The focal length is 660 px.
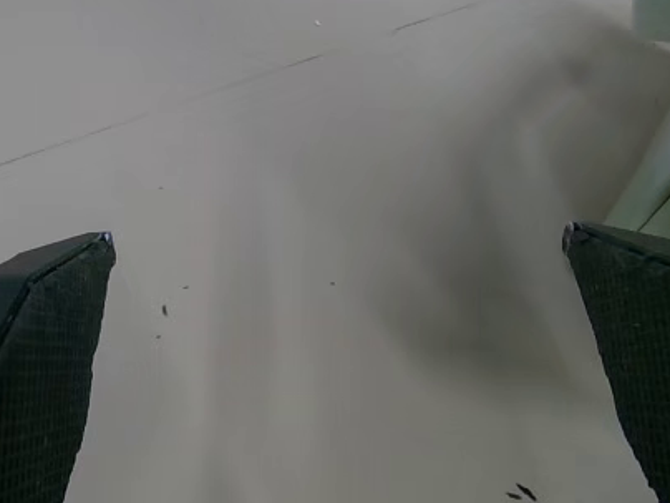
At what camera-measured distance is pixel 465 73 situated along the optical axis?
334 millimetres

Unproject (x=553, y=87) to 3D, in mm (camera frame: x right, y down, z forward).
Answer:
(113, -85, 342)

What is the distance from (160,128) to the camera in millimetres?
259

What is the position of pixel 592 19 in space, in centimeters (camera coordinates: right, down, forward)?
(16.0, -14.5, 40.9)

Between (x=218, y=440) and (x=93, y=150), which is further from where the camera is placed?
(x=93, y=150)

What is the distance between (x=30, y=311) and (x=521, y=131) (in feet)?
0.892

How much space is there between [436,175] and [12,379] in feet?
0.741

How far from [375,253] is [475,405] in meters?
0.064

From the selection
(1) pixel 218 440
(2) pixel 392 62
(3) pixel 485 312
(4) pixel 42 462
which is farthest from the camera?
(2) pixel 392 62

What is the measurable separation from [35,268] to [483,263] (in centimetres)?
18.8

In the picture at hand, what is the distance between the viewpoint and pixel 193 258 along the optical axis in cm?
21.6

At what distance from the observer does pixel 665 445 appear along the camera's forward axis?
8.1 centimetres

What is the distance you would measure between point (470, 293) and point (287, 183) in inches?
3.10

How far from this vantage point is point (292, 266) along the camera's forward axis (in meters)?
0.223

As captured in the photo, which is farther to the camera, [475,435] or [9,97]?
[9,97]

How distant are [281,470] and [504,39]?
287 mm

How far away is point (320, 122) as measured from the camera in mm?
283

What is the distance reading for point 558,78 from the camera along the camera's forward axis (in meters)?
0.349

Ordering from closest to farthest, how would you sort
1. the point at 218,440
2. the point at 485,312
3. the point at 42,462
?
the point at 42,462, the point at 218,440, the point at 485,312

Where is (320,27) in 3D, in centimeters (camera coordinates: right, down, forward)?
(-0.7, -11.9, 34.2)

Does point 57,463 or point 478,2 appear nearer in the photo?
point 57,463

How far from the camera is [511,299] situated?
0.761ft

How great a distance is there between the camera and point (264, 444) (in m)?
0.176
